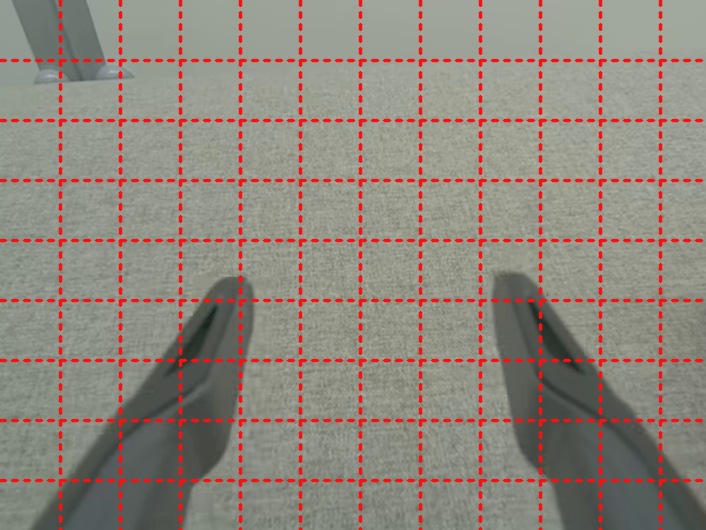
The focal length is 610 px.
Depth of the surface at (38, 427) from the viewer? Roughly 171 mm from the viewpoint.
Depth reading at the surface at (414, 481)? Roughly 160 mm from the viewpoint.
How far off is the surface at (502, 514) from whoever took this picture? Estimated at 154 mm.
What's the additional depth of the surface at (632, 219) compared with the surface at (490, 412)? 60 mm, approximately.
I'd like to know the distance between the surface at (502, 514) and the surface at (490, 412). Somewhere around 28 mm.
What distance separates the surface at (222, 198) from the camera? 245 mm or so.
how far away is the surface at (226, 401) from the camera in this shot Approximately 90 mm.
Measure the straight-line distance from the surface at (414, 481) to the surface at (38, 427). approx 106 mm
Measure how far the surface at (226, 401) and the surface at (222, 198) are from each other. About 166 mm, straight-line.
